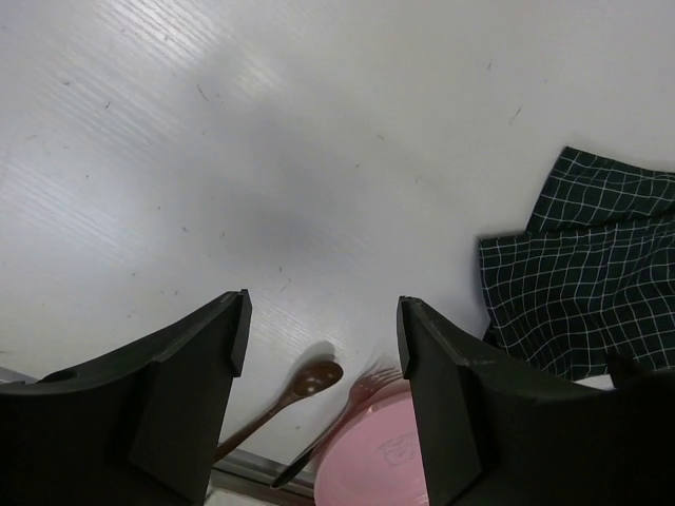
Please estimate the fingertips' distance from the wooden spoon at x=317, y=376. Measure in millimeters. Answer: About 222 millimeters.
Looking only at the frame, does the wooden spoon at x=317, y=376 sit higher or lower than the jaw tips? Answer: Lower.
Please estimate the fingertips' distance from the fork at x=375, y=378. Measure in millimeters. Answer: About 266 millimeters.
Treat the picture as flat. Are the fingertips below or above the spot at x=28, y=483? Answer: Above.
